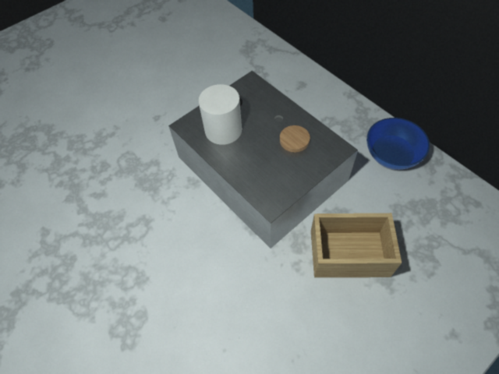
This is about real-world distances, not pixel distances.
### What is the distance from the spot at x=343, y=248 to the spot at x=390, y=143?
19.9 cm

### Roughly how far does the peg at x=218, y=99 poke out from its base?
6.1 cm

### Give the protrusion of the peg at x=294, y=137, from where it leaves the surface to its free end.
0.7 cm

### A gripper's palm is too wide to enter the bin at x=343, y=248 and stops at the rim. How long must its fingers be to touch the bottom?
4.7 cm

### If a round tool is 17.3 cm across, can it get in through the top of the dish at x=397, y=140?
no

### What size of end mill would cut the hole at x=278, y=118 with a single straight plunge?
1.2 cm

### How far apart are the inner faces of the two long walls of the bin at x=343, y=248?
5.6 cm

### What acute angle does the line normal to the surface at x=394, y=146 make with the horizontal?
90 degrees

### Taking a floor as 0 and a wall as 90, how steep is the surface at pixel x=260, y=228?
90 degrees

